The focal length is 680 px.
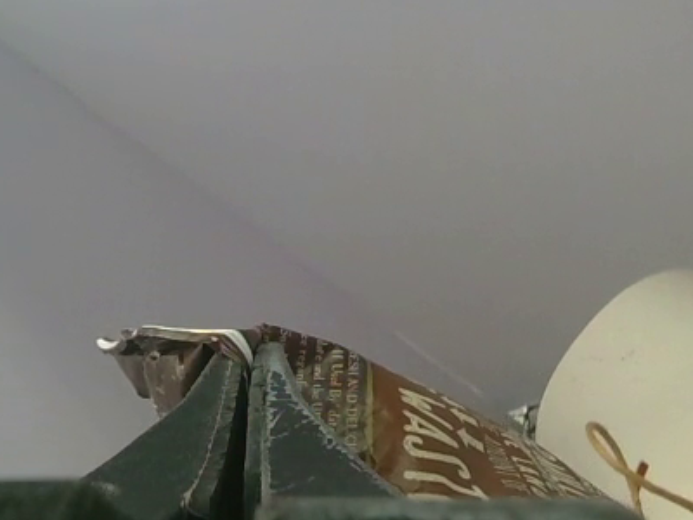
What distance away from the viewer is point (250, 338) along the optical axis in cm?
14.0

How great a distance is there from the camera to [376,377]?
0.523ft

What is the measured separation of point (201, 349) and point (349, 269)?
609 mm

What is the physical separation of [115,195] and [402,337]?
0.379m

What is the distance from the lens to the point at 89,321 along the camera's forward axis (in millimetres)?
519

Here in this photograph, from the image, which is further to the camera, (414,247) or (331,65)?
(414,247)

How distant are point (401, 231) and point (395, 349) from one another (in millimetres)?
159

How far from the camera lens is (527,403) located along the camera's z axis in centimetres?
88.0

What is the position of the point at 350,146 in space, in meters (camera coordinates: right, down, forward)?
(0.003, -0.106, 0.629)

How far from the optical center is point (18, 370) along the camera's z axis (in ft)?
1.520

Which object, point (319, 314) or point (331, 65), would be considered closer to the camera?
point (331, 65)

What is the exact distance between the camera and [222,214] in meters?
0.680

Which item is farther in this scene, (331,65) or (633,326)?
(331,65)

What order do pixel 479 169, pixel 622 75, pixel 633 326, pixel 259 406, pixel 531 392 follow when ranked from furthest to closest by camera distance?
pixel 531 392 → pixel 479 169 → pixel 622 75 → pixel 633 326 → pixel 259 406

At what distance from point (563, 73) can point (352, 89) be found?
0.567ft

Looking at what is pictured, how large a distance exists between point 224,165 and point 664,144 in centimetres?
39.7

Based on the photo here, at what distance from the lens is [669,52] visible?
0.533 meters

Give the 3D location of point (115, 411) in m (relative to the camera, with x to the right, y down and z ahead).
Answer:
(-0.175, 0.115, 0.499)

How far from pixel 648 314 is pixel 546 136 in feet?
0.588

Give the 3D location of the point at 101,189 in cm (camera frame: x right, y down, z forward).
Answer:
(-22.0, -6.3, 58.6)

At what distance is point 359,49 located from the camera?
55.8 cm

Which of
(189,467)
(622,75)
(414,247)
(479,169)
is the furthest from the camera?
(414,247)

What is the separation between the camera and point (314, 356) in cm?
15.6
